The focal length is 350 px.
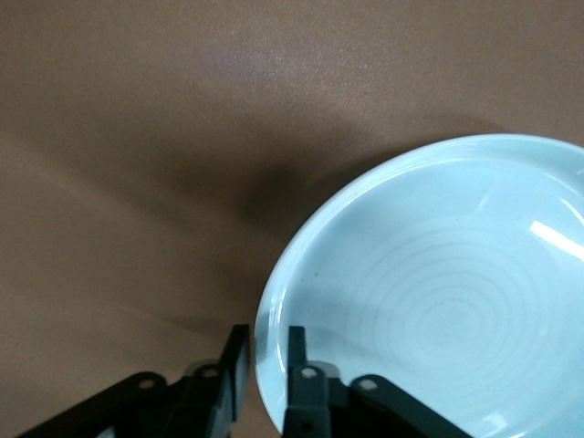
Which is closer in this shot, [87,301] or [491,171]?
[491,171]

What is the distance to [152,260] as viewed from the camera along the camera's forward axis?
0.156m

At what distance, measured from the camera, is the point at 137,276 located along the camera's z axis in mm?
158

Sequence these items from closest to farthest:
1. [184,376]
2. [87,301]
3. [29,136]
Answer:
[184,376] → [29,136] → [87,301]

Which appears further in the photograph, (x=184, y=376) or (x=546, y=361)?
(x=546, y=361)

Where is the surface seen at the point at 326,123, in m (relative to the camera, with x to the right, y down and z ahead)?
(0.013, -0.039, 0.141)

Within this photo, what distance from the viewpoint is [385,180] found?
0.458 ft

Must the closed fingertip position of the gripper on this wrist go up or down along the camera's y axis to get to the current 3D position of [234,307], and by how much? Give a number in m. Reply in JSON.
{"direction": "up", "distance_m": 0.020}

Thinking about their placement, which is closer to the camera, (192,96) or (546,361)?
(192,96)

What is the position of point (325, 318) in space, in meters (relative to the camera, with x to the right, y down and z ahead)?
(0.014, 0.043, 0.157)

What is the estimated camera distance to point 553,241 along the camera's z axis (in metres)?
0.151

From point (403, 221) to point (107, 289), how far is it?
0.135 meters

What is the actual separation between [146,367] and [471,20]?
0.206 meters

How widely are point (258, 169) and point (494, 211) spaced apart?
0.324 ft

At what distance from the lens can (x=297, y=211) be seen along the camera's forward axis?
0.152 metres

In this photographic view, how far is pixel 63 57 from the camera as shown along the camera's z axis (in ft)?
0.433

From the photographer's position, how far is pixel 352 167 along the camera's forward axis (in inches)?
5.77

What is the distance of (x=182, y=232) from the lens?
0.153 meters

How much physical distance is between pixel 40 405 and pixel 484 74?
25.6 centimetres

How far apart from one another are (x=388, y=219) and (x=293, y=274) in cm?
4.6

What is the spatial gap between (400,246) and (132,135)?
119 millimetres

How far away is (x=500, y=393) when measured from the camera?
0.174 m

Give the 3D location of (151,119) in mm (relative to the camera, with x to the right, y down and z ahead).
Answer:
(-56, -40, 139)

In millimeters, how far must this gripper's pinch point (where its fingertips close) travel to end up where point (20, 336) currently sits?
119

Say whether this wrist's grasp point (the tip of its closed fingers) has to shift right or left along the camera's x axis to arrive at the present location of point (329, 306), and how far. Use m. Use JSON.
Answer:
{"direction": "right", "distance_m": 0.026}

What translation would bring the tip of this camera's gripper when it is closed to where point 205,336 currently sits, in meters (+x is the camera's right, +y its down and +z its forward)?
(-0.031, -0.005, 0.004)

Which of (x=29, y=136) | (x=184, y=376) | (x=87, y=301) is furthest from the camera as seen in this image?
(x=87, y=301)
